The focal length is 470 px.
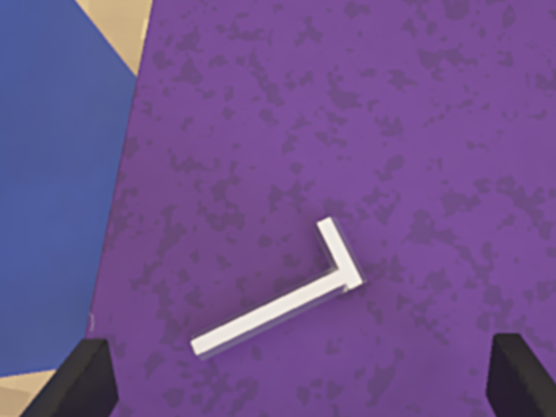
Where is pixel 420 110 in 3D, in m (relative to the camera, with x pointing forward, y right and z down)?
(0.182, 0.057, -0.039)

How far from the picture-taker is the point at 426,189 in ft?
0.569

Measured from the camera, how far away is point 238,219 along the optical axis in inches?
7.07

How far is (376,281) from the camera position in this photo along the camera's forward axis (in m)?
0.167

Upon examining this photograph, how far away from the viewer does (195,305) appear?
0.173 meters

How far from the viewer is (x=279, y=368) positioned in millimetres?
164

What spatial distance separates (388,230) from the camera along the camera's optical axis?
0.562 ft

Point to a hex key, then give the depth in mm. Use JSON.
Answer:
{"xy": [289, 298], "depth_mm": 161}

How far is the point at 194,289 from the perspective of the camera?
17.5 centimetres

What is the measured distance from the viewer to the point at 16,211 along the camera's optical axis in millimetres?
668

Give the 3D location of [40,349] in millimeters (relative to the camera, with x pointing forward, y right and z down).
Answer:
(741, -361, 217)
